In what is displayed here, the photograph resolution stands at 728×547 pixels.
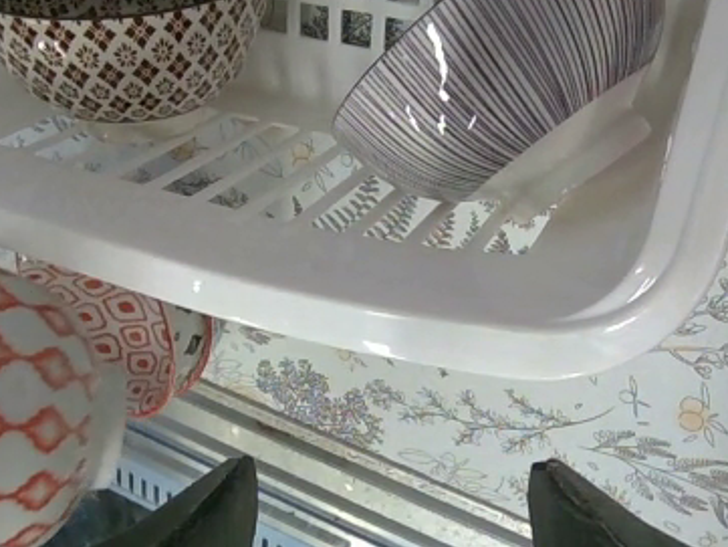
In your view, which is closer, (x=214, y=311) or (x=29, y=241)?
(x=214, y=311)

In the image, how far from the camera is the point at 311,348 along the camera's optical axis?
43.0 cm

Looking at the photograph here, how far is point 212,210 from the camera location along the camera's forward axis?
0.895 feet

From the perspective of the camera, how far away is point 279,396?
45.5 centimetres

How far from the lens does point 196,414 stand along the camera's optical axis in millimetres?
492

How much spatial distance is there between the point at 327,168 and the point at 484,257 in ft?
0.529

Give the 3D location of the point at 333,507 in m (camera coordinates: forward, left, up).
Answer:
(0.471, 0.018, -0.142)

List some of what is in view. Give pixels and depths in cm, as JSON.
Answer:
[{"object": "striped bowl", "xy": [507, 43], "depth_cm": 20.3}, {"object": "white dish rack", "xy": [406, 315], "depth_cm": 21.3}, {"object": "upright brown-diamond bowl", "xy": [113, 33], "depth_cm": 26.5}]

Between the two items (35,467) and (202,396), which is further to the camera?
(202,396)

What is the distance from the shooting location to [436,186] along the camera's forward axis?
0.240 meters

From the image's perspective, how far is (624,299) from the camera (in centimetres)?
18.5

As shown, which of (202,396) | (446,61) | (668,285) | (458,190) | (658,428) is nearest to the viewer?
(668,285)

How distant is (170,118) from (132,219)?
0.058m

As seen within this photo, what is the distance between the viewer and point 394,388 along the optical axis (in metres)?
0.415

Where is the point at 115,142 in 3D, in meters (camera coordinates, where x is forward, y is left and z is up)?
(0.320, 0.098, 0.051)

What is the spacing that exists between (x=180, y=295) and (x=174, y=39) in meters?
0.090

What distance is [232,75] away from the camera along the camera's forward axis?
31.4 cm

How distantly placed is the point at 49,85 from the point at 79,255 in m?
0.067
